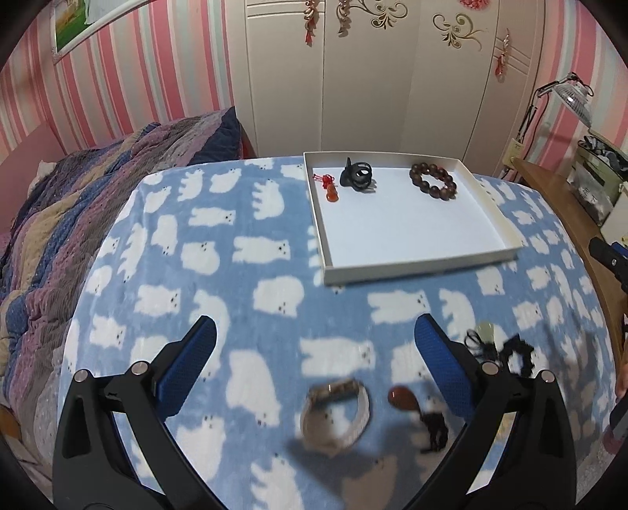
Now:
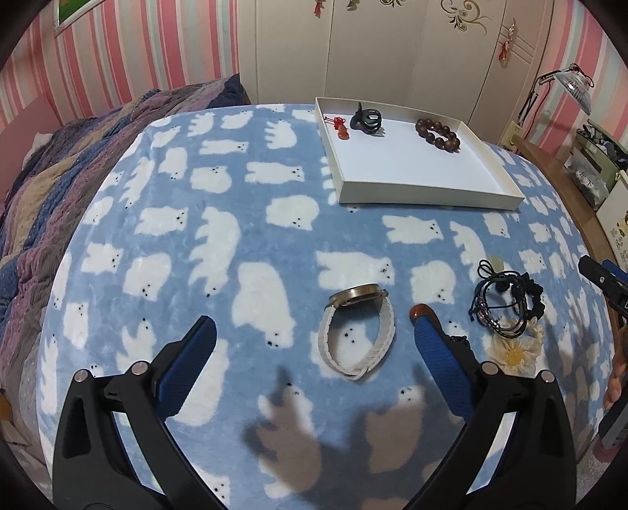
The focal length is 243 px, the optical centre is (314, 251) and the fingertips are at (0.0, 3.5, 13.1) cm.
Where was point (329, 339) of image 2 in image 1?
[311, 419]
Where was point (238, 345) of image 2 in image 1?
[233, 422]
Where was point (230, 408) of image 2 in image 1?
[228, 470]
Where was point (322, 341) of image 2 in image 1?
[302, 426]
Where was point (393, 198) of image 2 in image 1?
[380, 275]
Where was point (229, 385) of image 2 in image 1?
[226, 453]
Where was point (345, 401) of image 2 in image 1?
[324, 469]
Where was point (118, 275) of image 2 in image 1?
[123, 352]
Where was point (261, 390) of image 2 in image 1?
[253, 458]
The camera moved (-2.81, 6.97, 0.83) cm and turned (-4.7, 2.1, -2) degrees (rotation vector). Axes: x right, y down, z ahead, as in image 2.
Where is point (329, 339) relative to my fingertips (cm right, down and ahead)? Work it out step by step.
Same point in image 1: (311, 419)
Lens distortion: too large to triangulate
Depth by eye ≈ 19.3 cm
Right of the camera ≈ 1.2 cm
Down from the camera ≈ 7.3 cm
From the fingertips = (right, down, depth) - fingertips = (1.2, 7.3, 19.3) - (0.0, 3.5, 13.1) = (1.2, 3.8, 6.2) cm
Would closing now pinch that exact spot? no
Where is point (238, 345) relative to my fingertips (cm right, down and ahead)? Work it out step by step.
Same point in image 1: (233, 422)
Lens distortion: too large to triangulate
Depth by eye ≈ 18.2 cm
Right of the camera ≈ -6.2 cm
Down from the camera ≈ 7.6 cm
From the fingertips = (right, down, depth) - fingertips = (-6.2, 7.6, 18.2) - (0.0, 3.5, 13.1) = (-6.2, 4.1, 5.1) cm
Would closing now pinch that exact spot? no
